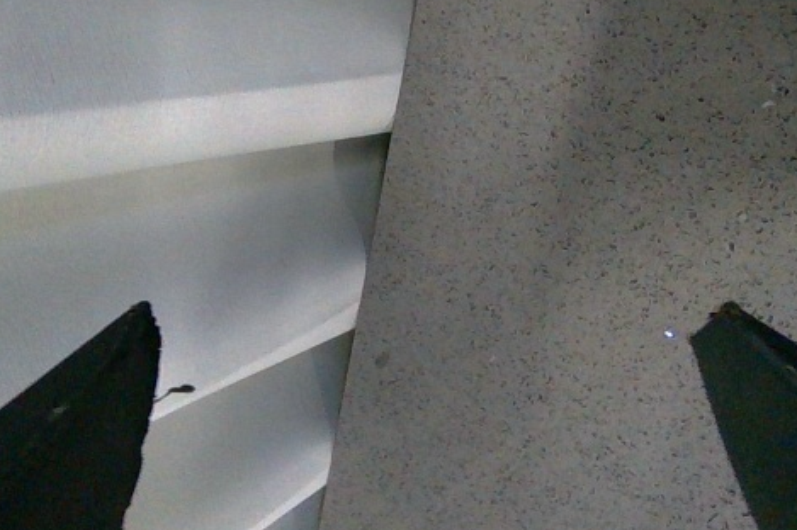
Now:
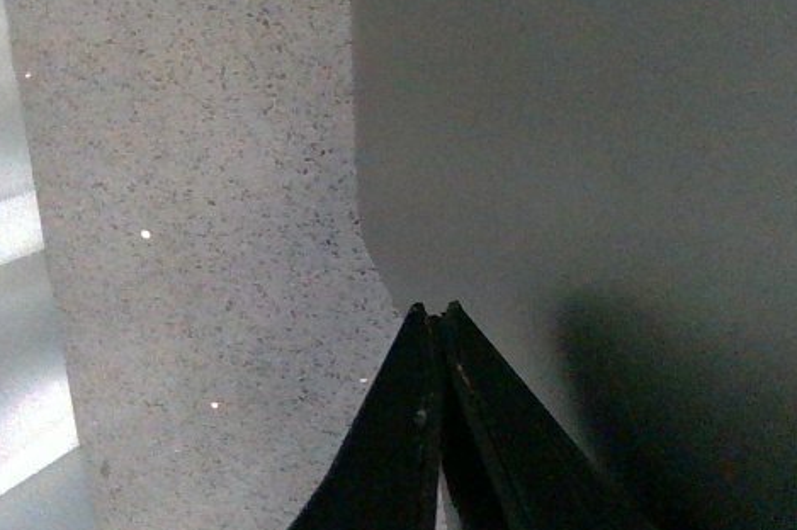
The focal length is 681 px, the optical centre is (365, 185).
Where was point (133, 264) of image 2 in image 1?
[515, 164]
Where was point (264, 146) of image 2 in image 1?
[768, 71]
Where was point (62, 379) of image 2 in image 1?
[362, 265]
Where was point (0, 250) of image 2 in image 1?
[362, 123]
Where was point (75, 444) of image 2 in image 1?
[351, 329]
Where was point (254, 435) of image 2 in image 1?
[615, 361]
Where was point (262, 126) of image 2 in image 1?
[775, 49]
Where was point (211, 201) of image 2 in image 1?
[662, 116]
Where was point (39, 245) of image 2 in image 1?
[386, 128]
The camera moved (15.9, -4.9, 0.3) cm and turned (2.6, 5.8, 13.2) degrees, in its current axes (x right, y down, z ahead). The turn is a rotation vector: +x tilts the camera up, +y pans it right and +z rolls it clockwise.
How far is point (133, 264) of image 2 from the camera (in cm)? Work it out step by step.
Match in image 1: (515, 164)
Lens distortion: small
With the camera's turn undone = (515, 164) rotated by (-2.6, -5.8, -13.2) degrees = (439, 169)
Parallax in x = 439 − 133 = 306 px
Pixels from centre = 439 − 365 = 74 px
Depth = (focal length × move right − pixels from centre × move ahead) ÷ parallax = (681 × 15.9 − 74 × 0.3) ÷ 306 = (10827.9 − 22.2) ÷ 306 = 10805.7 ÷ 306 = 35.3 cm
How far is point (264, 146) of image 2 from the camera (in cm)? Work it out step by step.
Match in image 1: (768, 71)
Lens distortion: small
With the camera's turn undone = (768, 71) rotated by (-2.6, -5.8, -13.2) degrees = (647, 31)
Parallax in x = 647 − 264 = 383 px
Pixels from centre = 647 − 365 = 282 px
Depth = (focal length × move right − pixels from centre × move ahead) ÷ parallax = (681 × 15.9 − 282 × 0.3) ÷ 383 = (10827.9 − 84.6) ÷ 383 = 10743.3 ÷ 383 = 28.1 cm
